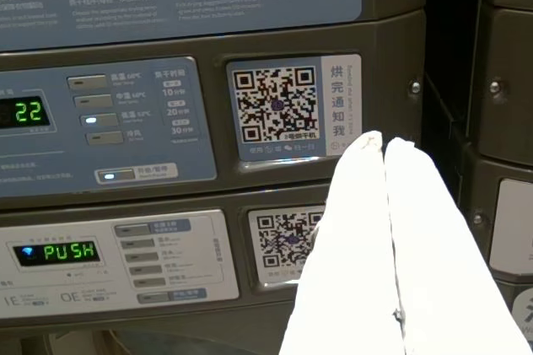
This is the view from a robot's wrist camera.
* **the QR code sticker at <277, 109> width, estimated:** 61 millimeters
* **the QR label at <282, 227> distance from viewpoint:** 496 millimeters
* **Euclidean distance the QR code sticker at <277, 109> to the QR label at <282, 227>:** 115 millimeters
